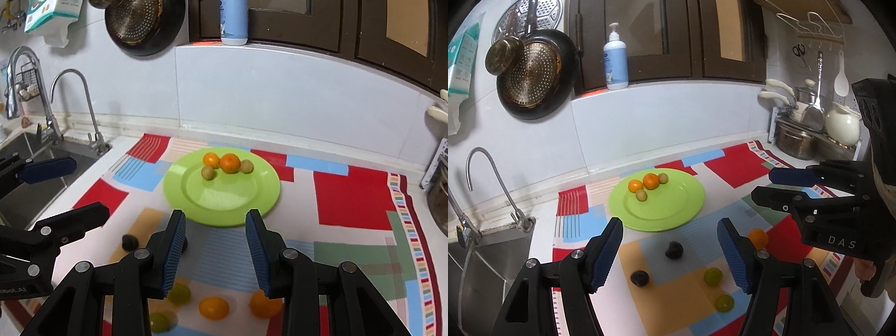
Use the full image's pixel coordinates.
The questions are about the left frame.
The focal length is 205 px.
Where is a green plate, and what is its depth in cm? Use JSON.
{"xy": [246, 201], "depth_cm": 35.4}
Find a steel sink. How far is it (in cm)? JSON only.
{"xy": [42, 195], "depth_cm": 36.7}
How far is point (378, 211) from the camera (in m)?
0.313
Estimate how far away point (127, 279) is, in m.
0.060
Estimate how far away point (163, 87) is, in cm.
46.7
